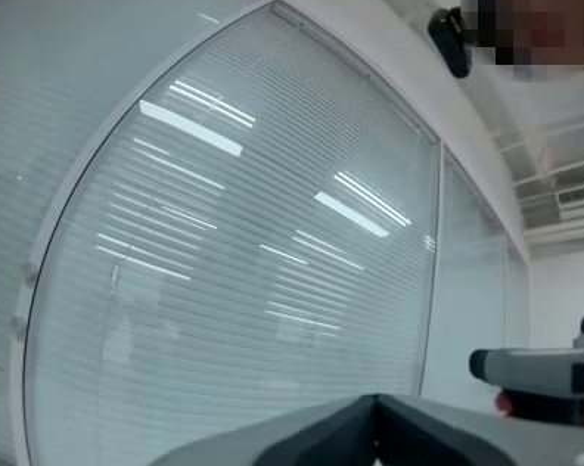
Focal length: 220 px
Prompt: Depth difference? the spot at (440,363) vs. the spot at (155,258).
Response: 29.0 cm, approximately.

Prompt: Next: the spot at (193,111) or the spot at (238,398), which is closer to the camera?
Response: The spot at (238,398) is the nearer one.

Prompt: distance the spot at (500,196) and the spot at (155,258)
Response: Approximately 297.5 cm.

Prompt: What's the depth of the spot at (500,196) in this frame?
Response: Maybe 185.0 cm.

